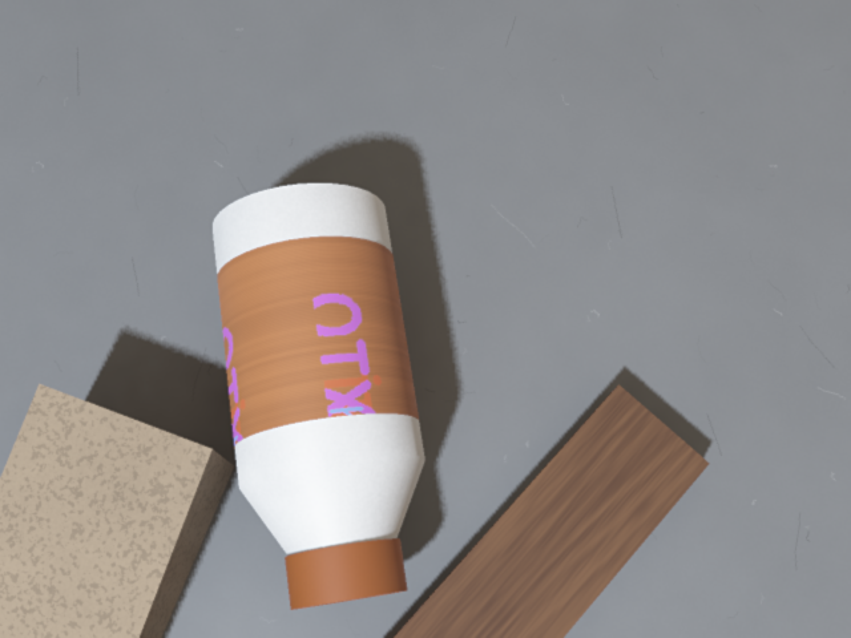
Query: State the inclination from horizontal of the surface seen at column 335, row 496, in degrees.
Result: 29°
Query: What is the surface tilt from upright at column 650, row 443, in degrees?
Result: 90°
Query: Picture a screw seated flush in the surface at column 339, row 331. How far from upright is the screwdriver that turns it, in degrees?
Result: 19°
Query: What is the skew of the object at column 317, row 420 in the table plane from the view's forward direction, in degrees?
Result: 13°
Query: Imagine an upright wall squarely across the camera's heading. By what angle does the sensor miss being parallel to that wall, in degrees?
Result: 73°
